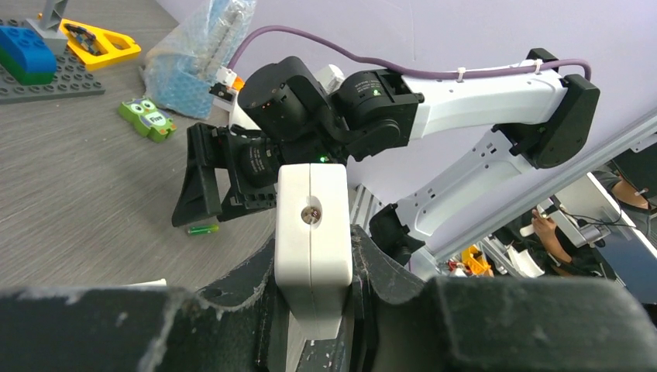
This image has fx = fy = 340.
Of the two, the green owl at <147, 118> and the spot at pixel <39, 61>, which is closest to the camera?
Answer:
the spot at pixel <39, 61>
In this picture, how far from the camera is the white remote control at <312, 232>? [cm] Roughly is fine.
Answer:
around 9 cm
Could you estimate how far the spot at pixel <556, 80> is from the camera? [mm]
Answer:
around 368 mm
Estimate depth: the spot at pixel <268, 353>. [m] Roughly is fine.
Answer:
around 0.07 m
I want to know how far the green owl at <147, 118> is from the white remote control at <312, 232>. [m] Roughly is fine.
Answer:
around 0.48 m
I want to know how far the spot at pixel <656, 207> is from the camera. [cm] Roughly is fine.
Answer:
around 82 cm
